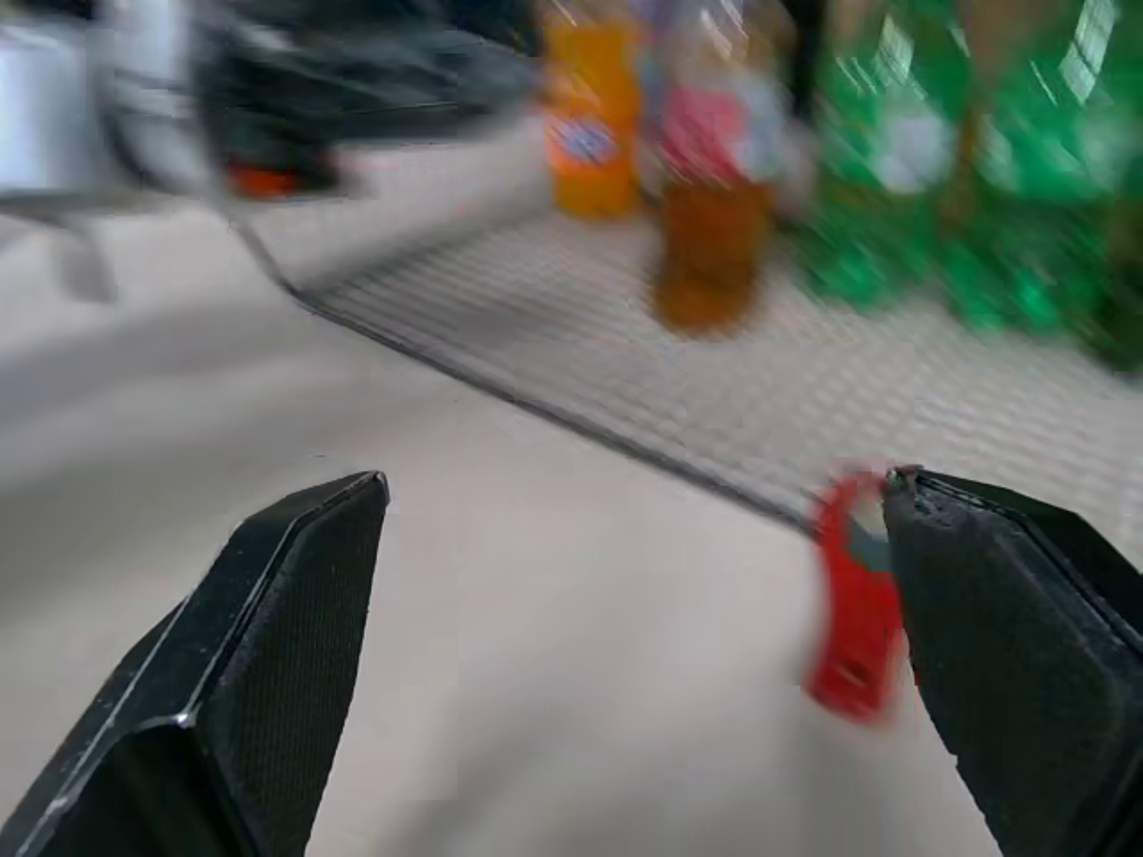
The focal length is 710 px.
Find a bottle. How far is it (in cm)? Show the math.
Location: (724, 108)
Opposite edges: (663, 163), (778, 171)
Size in pixels = √((778 − 663)² + (171 − 163)²) = 115 px
Actual size ≈ 4.8 cm
Distance from the camera = focal length × actual size / size in pixels = 710 × 4.8 / 115 = 29.6 cm
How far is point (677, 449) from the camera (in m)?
0.264
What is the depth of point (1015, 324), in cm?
32.2
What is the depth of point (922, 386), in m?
0.297
